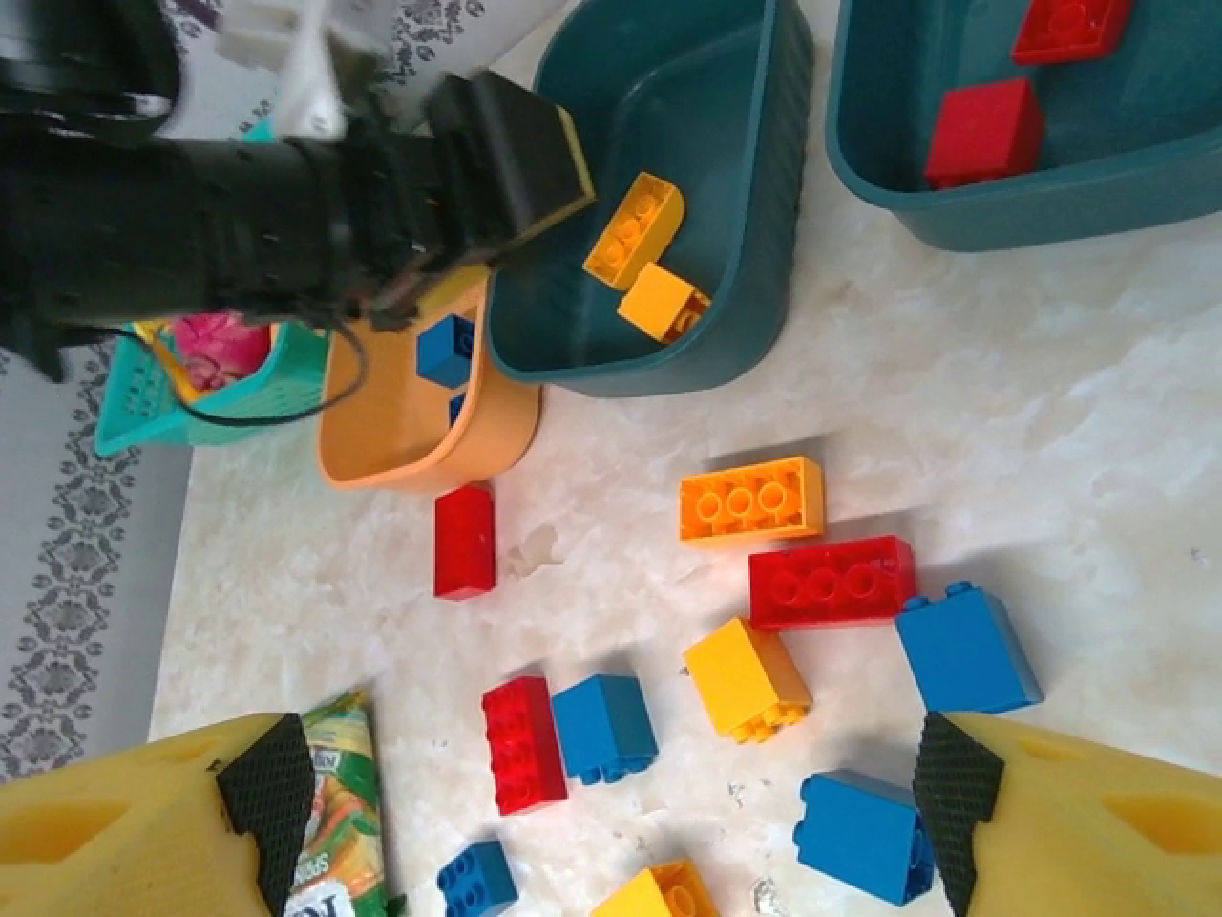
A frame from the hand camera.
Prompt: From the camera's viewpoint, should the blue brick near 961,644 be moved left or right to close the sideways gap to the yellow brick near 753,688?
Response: Left.

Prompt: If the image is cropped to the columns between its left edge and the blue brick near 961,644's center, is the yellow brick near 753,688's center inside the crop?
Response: Yes.

